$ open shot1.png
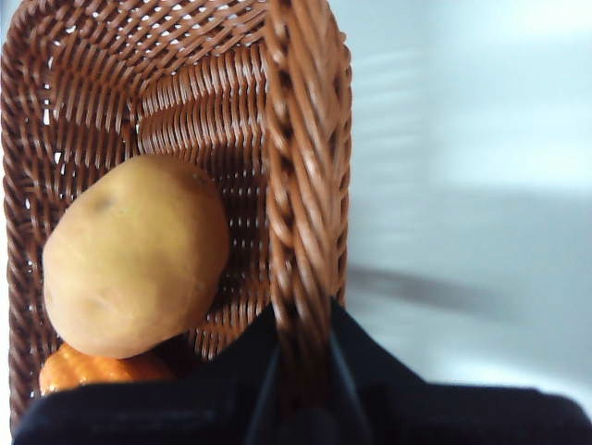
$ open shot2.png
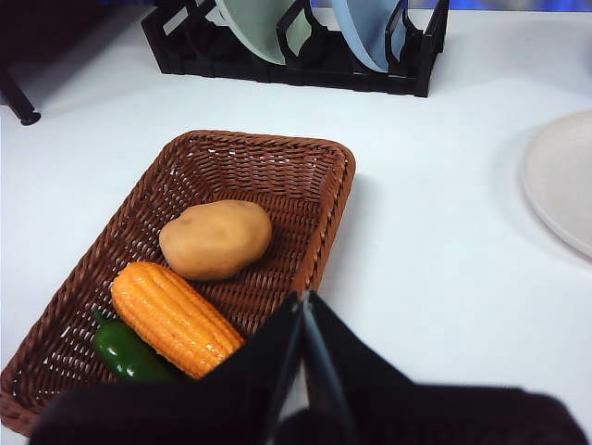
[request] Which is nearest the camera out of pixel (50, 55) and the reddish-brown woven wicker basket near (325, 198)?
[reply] The reddish-brown woven wicker basket near (325, 198)
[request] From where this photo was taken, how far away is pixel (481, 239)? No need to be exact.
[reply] 38 centimetres
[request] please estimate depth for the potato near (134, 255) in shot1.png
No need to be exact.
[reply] 16 centimetres
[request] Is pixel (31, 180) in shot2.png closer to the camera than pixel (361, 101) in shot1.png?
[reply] No
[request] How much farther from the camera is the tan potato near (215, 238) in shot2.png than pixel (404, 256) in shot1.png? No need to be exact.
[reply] 13 centimetres
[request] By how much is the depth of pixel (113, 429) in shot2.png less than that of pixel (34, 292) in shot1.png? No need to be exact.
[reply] 18 centimetres
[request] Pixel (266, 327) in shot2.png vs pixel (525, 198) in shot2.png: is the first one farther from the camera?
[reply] No
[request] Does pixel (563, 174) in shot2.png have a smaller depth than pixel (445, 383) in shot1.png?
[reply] No
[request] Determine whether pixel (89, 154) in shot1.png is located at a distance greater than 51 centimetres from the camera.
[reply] No
